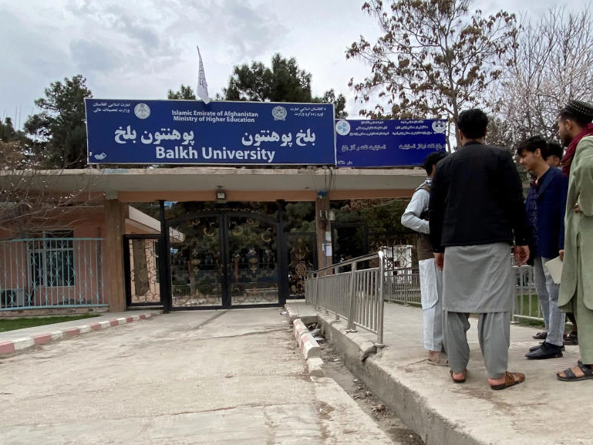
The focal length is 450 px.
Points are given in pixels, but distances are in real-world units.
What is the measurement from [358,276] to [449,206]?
8.00 feet

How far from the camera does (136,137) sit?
10490mm

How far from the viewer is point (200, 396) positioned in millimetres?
3477

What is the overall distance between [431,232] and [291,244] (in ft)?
33.4

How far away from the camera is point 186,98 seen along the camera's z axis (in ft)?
73.7

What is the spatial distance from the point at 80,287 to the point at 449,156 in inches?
459

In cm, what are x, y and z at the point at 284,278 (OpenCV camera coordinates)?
(-35, 161, 1290)

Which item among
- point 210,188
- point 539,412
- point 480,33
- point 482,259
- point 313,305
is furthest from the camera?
point 480,33

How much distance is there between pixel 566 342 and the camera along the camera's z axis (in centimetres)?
395

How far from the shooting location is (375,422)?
2.97m

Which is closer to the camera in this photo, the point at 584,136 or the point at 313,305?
the point at 584,136

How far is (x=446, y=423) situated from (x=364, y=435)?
599mm

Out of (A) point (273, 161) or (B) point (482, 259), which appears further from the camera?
(A) point (273, 161)

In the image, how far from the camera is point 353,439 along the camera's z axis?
2566 mm

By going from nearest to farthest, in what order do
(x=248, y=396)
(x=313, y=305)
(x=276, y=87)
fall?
(x=248, y=396), (x=313, y=305), (x=276, y=87)

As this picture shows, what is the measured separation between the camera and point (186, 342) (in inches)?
264

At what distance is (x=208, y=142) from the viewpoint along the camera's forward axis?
10812 millimetres

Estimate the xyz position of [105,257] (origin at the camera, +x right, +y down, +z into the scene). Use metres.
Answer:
(-5.29, 0.96, 12.02)

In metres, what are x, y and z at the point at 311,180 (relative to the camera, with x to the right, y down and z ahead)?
(0.37, -1.10, 11.61)

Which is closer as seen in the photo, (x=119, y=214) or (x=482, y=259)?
(x=482, y=259)

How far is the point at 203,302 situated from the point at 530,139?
10.6 meters

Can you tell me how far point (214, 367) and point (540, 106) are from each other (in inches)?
561

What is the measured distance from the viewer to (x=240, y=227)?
506 inches
